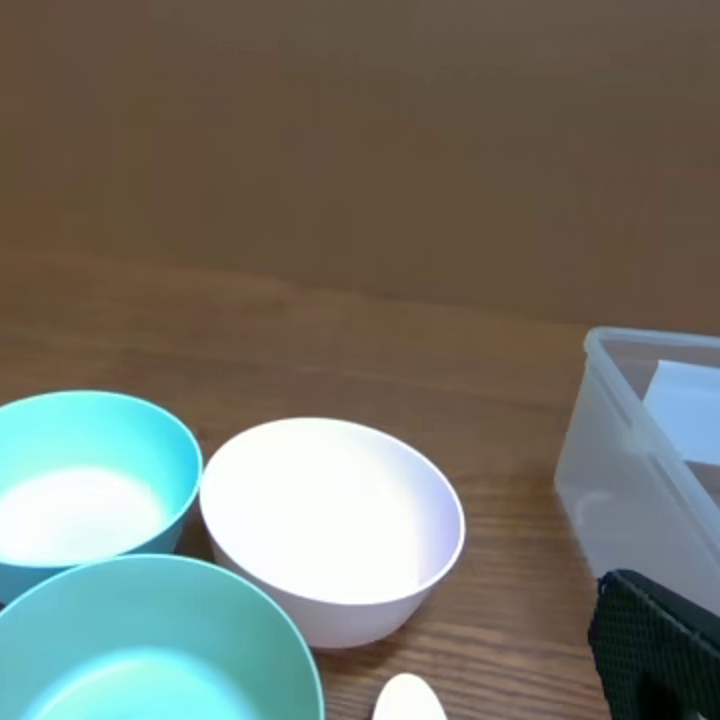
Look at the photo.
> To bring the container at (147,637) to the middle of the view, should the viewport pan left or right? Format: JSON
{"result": "left"}
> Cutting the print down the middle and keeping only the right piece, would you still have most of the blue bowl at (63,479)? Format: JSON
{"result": "no"}
